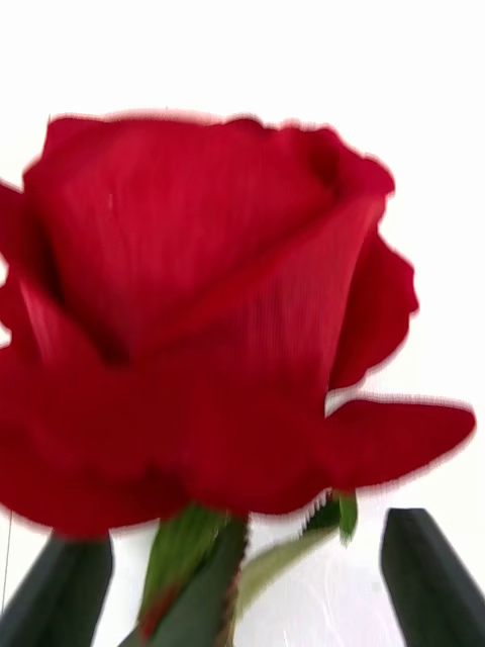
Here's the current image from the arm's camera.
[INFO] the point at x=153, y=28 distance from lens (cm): 10.0
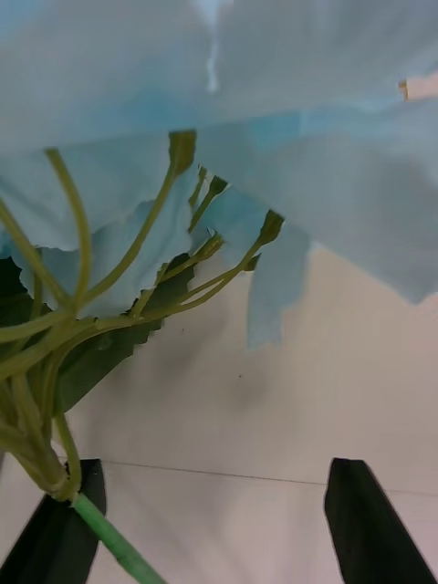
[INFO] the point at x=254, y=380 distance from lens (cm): 12.7
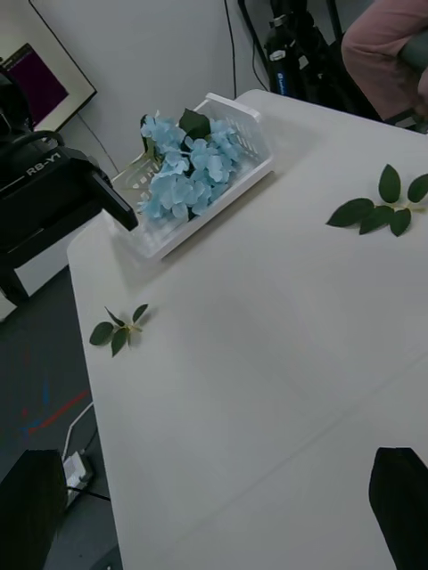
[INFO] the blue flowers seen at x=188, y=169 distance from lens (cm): 72.1
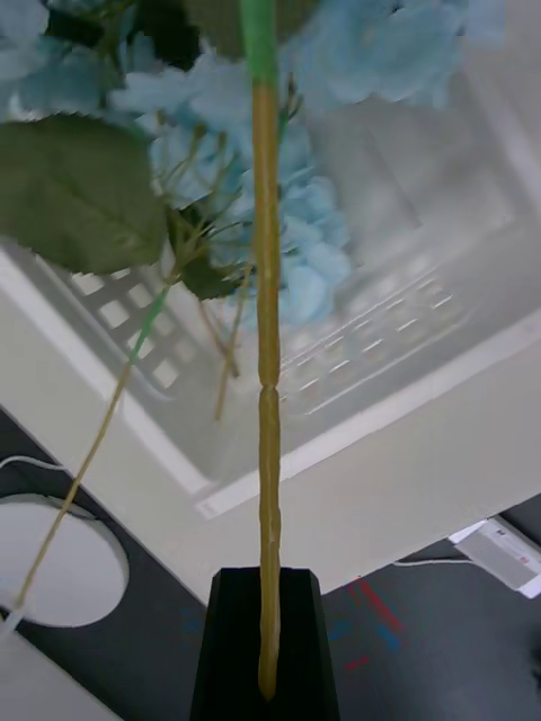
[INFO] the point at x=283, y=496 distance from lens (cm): 41.3
